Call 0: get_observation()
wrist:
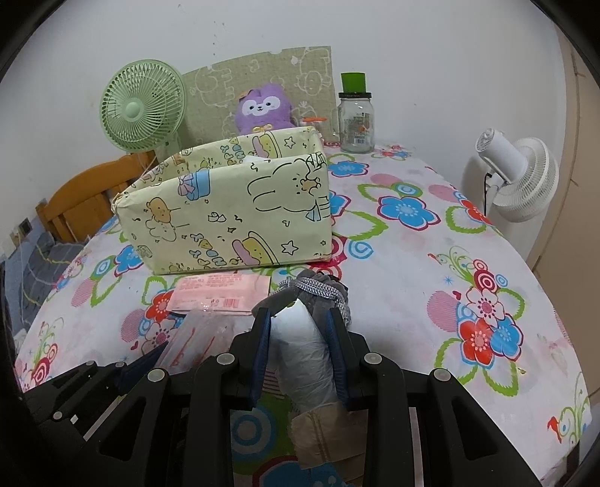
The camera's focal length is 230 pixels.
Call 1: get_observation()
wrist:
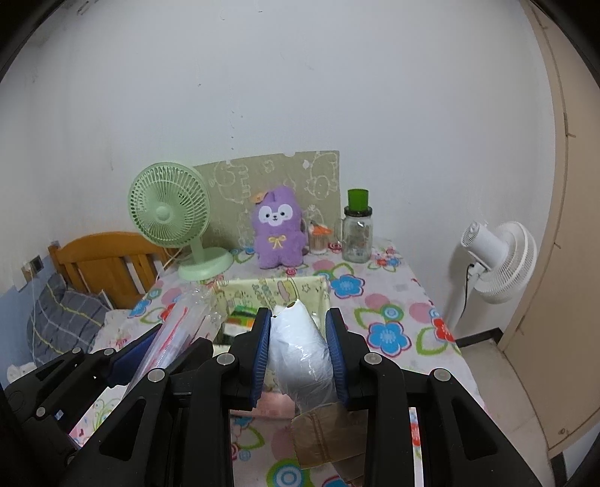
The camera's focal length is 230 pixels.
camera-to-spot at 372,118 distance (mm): 545
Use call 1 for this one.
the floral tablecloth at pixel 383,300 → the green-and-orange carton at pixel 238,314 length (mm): 290
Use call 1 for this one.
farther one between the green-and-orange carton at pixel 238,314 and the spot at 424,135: spot at 424,135
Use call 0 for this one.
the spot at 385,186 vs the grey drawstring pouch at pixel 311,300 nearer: grey drawstring pouch at pixel 311,300
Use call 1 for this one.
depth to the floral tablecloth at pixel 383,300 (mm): 455
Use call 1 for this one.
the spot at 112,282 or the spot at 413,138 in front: spot at 413,138
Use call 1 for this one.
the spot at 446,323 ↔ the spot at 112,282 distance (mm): 1560
